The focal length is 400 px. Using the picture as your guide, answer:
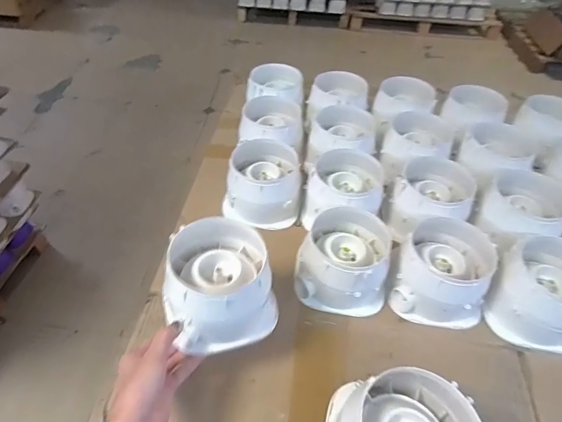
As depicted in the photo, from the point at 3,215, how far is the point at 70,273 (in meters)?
0.445

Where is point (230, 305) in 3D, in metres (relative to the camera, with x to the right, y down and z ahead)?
(-0.055, 0.102, 0.425)

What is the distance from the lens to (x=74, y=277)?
170.7 cm

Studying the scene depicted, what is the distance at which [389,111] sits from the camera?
0.876 metres

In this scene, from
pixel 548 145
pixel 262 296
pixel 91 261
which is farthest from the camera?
pixel 91 261

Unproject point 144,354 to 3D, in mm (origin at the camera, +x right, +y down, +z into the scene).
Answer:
(-144, 151, 411)

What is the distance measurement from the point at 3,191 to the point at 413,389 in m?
1.471

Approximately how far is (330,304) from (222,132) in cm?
46.3

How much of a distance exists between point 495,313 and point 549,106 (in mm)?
506

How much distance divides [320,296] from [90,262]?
186.0 centimetres

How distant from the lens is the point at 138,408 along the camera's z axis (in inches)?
14.89

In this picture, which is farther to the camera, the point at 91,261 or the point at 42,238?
the point at 91,261

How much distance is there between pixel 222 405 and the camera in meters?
0.494

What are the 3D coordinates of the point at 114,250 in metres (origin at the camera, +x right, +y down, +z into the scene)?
(-0.917, 0.218, 2.144)

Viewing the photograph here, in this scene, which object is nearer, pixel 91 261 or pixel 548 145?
pixel 548 145

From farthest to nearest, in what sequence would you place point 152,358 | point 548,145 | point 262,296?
point 548,145 → point 262,296 → point 152,358

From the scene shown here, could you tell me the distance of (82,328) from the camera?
1.582m

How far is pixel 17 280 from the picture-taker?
5.136ft

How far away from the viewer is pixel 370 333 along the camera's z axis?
0.581m

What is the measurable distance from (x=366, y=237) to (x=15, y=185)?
133.8cm

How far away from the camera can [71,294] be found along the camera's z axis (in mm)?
1647

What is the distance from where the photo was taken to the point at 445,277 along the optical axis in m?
0.552

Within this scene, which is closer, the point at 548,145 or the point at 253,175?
the point at 253,175
